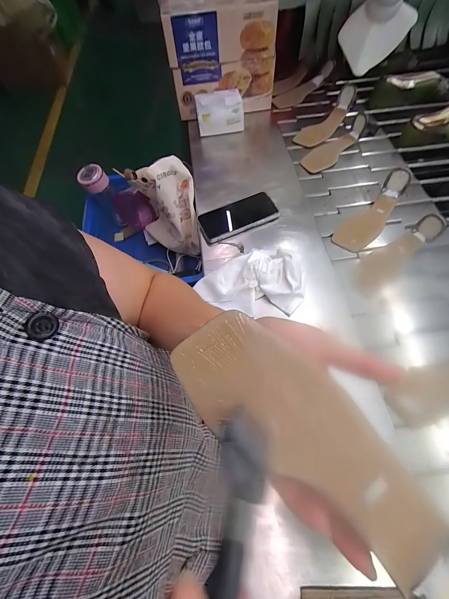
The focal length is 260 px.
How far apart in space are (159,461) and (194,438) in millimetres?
65

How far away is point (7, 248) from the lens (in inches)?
6.63

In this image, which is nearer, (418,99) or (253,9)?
(253,9)

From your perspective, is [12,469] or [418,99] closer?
[12,469]

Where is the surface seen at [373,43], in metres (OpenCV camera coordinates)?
(0.381, -0.653, 0.669)

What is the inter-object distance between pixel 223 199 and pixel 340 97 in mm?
561

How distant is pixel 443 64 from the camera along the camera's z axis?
36.63 inches

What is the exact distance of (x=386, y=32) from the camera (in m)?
0.65

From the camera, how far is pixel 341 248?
1.888 feet

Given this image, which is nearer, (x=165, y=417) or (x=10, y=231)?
(x=10, y=231)

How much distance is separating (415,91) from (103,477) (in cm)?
120.1

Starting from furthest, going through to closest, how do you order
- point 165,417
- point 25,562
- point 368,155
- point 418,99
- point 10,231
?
point 418,99
point 368,155
point 165,417
point 10,231
point 25,562

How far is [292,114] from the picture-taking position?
0.84m

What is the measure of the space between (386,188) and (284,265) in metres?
0.38

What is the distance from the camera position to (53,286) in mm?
190

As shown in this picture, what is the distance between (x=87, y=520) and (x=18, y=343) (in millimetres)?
116

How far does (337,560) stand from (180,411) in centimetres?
31.0

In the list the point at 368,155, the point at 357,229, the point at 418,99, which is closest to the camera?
the point at 357,229

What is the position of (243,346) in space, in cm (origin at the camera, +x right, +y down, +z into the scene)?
(1.3, 3.2, 18.1)

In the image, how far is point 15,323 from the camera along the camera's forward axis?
16.4 centimetres

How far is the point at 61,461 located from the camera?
0.16 metres

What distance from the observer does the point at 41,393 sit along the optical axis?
162 millimetres

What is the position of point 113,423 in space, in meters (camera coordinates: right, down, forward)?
(-0.078, 0.087, 0.184)
